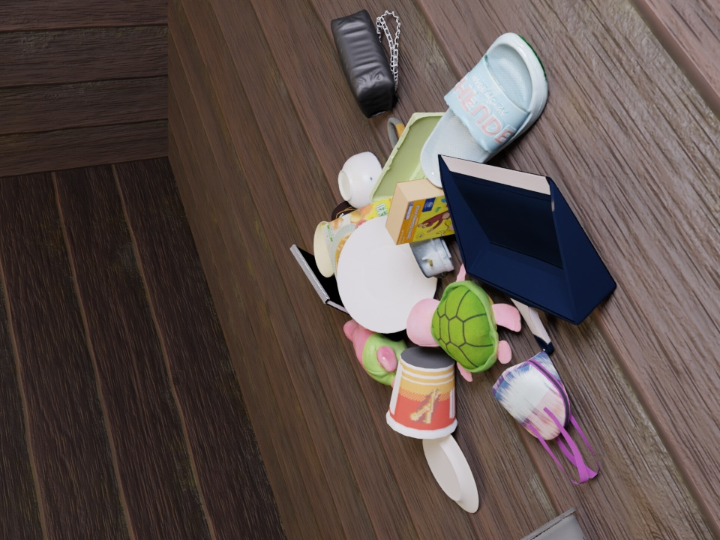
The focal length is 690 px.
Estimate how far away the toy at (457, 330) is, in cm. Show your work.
Endpoints: (427, 298), (507, 363)
Physical size ≈ 15.8 cm
Size in pixels = √((507 − 427)² + (363 − 298)²) = 103 px
Depth = focal length × physical size ÷ size in pixels = 690 × 15.8 ÷ 103 = 105.8 cm
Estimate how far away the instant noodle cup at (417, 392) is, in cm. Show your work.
Endpoints: (421, 346), (421, 439)
Physical size ≈ 16.1 cm
Size in pixels = 439 − 346 = 93 px
Depth = focal length × physical size ÷ size in pixels = 690 × 16.1 ÷ 93 = 119.5 cm
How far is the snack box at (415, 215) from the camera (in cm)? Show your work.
Endpoints: (385, 226), (450, 214)
Physical size ≈ 9.7 cm
Size in pixels = √((450 − 385)² + (226 − 214)²) = 66 px
Depth = focal length × physical size ÷ size in pixels = 690 × 9.7 ÷ 66 = 101.4 cm
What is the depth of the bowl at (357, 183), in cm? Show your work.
Endpoints: (360, 152), (360, 208)
Physical size ≈ 10.7 cm
Size in pixels = 208 − 152 = 56 px
Depth = focal length × physical size ÷ size in pixels = 690 × 10.7 ÷ 56 = 131.8 cm
